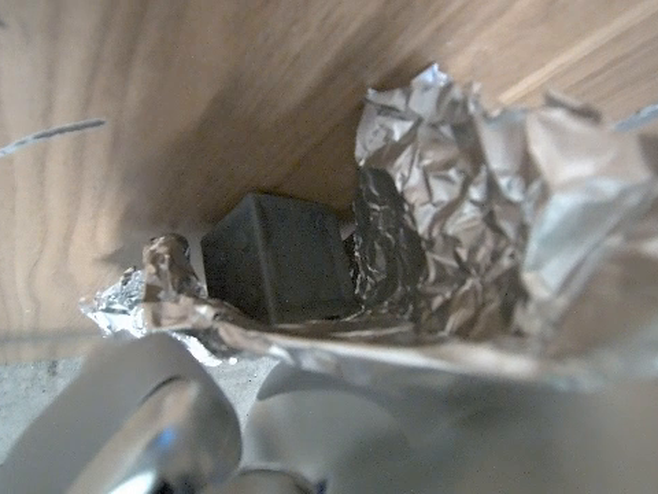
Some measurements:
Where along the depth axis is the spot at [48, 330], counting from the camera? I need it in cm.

28.1 centimetres

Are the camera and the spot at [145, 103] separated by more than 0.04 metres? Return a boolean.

true

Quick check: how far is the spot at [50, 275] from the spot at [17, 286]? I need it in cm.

2.6 centimetres

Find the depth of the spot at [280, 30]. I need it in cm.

6.7 centimetres

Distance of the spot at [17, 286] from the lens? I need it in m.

0.171 metres

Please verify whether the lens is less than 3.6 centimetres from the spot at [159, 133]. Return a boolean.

false

